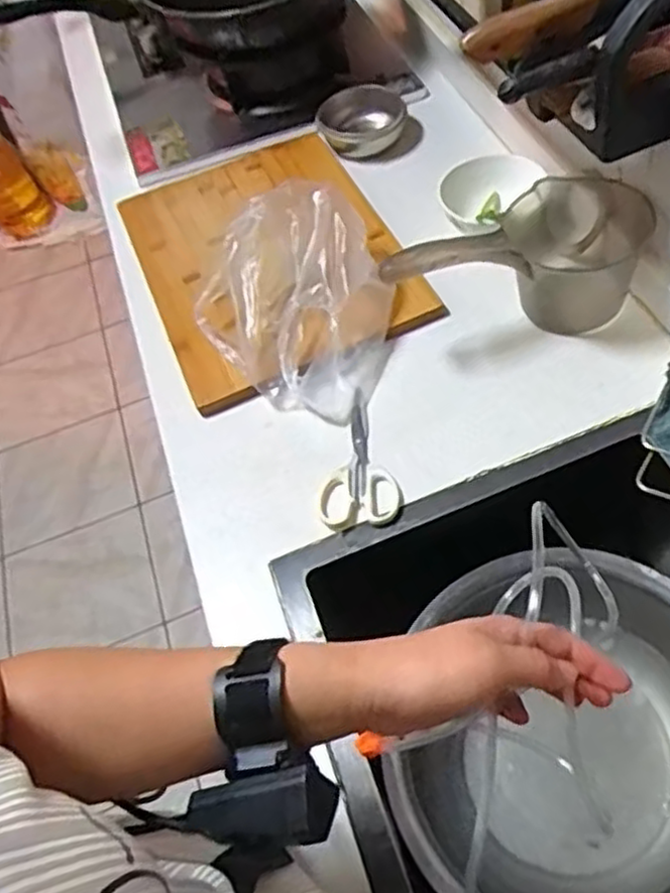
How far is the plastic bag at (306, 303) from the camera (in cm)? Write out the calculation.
Opposite edges: (294, 179), (294, 410)
Real size: about 24.3 cm
Apparent size = 410 - 179 = 231 px
Focal length: about 730 px
Depth = focal length * real size / apparent size = 730 * 24.3 / 231 = 76.8 cm
